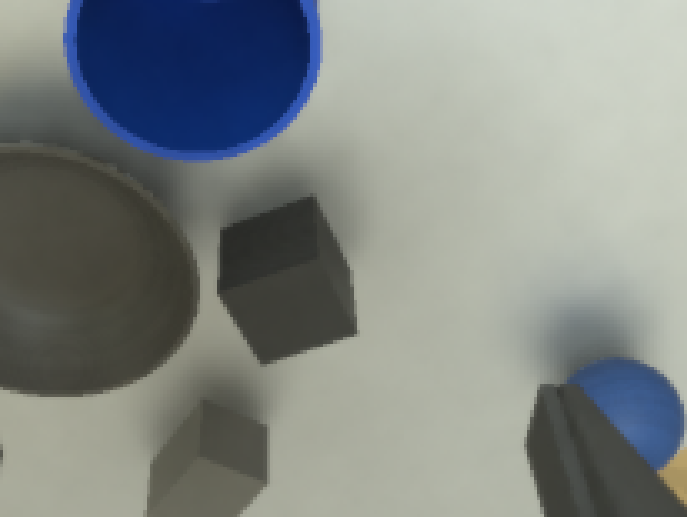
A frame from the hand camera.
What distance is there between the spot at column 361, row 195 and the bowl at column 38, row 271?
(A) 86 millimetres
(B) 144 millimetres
(B)
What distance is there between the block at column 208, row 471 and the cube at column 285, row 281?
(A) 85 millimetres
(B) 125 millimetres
(B)
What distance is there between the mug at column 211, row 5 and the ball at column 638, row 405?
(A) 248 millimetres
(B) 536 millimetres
(A)
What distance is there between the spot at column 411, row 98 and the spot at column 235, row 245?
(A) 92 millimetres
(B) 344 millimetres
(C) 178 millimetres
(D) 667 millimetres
(A)
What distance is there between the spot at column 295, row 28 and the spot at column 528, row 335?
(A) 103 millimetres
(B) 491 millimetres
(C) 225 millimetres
(C)
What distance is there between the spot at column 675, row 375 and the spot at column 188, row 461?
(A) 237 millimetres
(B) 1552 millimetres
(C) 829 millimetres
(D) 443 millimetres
(A)
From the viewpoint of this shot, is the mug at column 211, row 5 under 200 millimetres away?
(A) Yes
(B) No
(B)
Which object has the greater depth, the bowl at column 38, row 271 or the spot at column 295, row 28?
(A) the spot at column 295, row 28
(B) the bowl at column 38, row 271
(B)
